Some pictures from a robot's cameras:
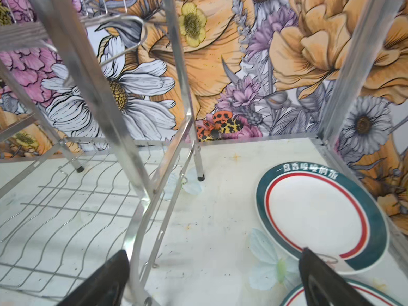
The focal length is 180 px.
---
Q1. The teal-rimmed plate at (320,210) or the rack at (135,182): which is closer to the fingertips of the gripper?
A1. rack

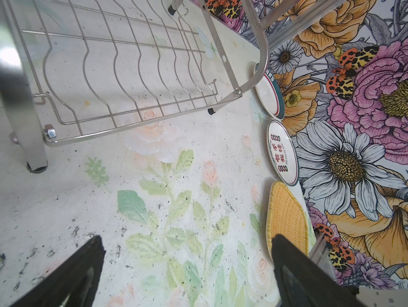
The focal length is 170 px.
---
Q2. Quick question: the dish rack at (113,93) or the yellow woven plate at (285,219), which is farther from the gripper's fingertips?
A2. yellow woven plate

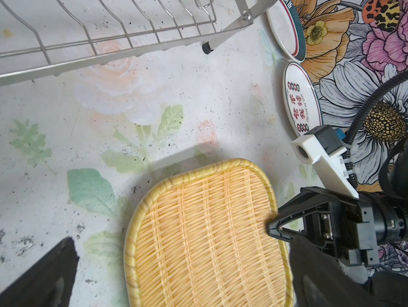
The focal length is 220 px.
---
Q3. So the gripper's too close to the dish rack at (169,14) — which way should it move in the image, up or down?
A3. down

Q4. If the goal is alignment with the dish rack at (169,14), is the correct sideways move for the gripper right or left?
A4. left

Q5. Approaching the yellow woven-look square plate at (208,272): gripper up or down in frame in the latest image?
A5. down

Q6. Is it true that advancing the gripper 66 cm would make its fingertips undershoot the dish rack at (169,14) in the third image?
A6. nope

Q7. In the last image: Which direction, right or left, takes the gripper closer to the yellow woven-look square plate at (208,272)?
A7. right

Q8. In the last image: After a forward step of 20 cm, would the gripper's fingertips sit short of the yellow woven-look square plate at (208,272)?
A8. nope

